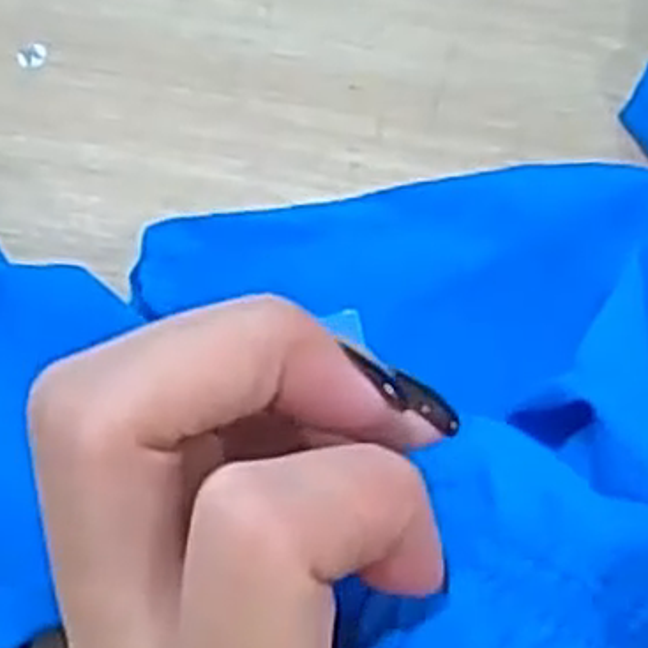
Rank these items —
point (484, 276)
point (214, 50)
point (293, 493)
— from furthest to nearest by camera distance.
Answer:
point (214, 50) > point (484, 276) > point (293, 493)

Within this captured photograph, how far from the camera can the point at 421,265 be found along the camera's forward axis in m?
0.46

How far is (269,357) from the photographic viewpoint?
16.7 cm

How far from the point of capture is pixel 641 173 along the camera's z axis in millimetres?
454

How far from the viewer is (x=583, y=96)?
498 millimetres

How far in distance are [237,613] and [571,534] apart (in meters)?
0.06

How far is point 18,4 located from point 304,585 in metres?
0.41

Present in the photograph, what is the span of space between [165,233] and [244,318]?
29.8cm

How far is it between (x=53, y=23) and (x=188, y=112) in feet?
0.23

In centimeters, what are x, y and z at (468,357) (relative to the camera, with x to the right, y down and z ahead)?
(5.3, 1.2, 45.4)

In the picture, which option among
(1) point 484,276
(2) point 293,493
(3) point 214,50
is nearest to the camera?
(2) point 293,493

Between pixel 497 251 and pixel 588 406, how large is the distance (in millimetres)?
114

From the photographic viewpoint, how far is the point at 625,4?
517 millimetres

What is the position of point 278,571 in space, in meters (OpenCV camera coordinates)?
(-0.005, 0.030, 0.151)

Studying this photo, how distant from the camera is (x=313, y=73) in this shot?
50.4cm

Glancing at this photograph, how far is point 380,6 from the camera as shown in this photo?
518 mm

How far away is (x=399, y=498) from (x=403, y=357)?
0.29m

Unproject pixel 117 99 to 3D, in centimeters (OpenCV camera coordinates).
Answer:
(-8.1, -8.8, 49.9)

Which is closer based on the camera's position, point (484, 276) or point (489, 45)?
point (484, 276)

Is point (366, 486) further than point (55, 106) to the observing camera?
No

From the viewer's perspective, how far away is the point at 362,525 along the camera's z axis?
15.8 cm

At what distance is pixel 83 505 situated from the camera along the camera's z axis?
16.2cm
